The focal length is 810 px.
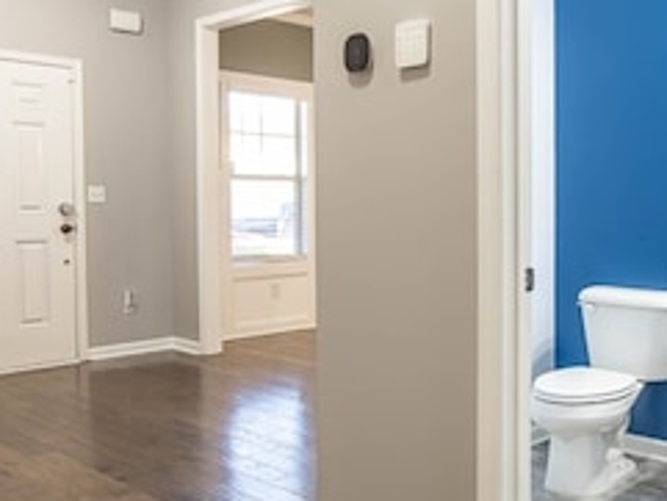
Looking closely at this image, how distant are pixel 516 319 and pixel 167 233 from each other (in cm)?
468

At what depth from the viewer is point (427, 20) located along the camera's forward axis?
188 centimetres

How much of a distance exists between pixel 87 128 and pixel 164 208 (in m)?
0.78

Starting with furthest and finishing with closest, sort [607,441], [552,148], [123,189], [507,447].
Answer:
1. [123,189]
2. [552,148]
3. [607,441]
4. [507,447]

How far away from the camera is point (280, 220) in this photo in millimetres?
7044

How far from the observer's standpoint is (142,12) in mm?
5984

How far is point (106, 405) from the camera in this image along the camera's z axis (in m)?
4.58

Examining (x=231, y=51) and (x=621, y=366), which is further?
(x=231, y=51)

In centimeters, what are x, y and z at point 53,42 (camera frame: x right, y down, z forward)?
(-173, -135, 560)

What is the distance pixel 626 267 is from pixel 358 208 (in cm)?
167

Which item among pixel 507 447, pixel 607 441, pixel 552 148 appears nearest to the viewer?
pixel 507 447

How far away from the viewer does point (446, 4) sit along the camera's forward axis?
1836 millimetres

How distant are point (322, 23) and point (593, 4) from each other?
1723mm

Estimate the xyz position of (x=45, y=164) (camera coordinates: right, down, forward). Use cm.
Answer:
(-178, -56, 561)

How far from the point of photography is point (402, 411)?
202 cm

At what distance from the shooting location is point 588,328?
10.4 ft

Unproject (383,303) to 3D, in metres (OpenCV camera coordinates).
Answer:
(0.14, 0.13, 2.06)

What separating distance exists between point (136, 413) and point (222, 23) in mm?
2741

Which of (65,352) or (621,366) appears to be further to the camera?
(65,352)

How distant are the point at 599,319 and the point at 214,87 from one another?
143 inches

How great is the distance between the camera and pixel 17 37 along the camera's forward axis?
17.9ft

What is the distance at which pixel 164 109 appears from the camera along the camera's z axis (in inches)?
240
